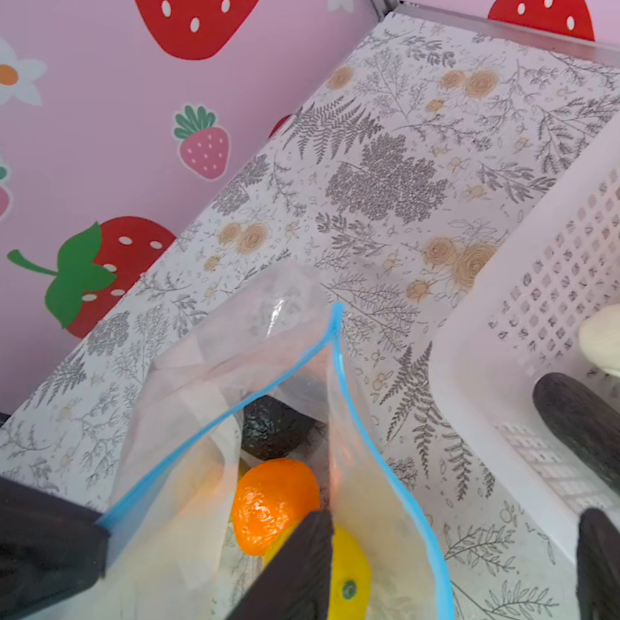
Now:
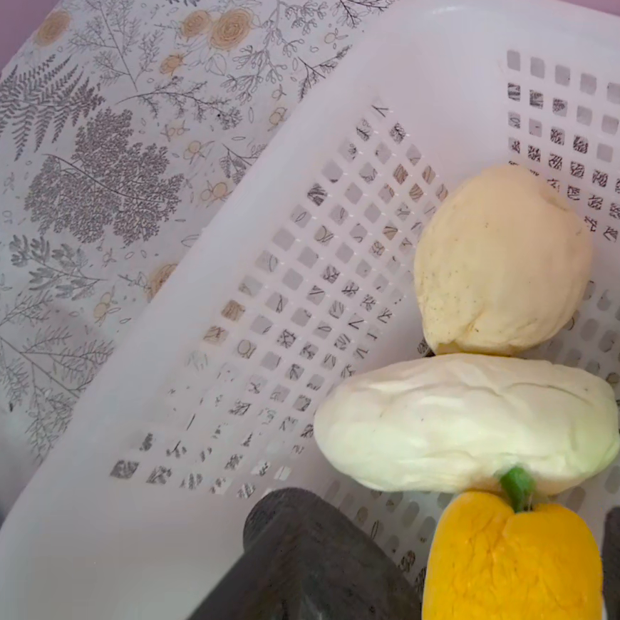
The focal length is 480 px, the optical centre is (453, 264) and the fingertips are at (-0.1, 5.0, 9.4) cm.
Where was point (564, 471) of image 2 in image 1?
out of view
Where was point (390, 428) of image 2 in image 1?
out of view
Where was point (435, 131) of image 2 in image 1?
out of view
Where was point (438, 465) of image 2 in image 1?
out of view
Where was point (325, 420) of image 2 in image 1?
[593, 328]
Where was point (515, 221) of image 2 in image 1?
out of view
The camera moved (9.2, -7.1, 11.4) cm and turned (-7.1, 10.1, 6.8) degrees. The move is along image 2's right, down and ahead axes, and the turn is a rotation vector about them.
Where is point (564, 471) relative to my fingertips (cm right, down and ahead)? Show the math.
In image 1: out of view, so can't triangulate
Depth ≈ 17.6 cm
Right of the camera ≈ 4.1 cm
Down from the camera ≈ 7.1 cm
Offset = (right, down, depth) - fingertips = (4.1, 7.1, 17.6) - (-0.1, 5.0, 9.4) = (4.2, 2.1, 8.2) cm
Is that point where the fingertips would close? no
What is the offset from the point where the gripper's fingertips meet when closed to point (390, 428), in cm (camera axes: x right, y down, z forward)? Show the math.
In image 1: out of view, so can't triangulate
Depth ≈ 18.8 cm
Right of the camera ≈ -2.5 cm
Down from the camera ≈ 6.0 cm
Offset = (right, down, depth) - fingertips = (-2.5, 6.0, 18.8) - (-0.1, 5.0, 9.4) = (-2.4, 1.0, 9.4) cm
Is that point where the fingertips would close? no
